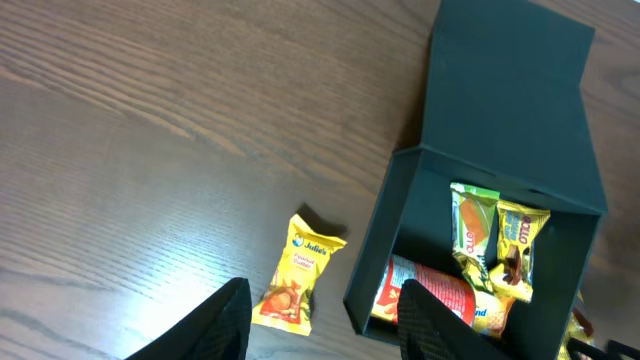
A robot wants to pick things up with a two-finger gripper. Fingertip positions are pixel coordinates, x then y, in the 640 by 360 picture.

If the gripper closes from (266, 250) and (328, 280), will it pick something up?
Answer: Yes

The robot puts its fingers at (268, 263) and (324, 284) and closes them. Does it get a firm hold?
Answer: Yes

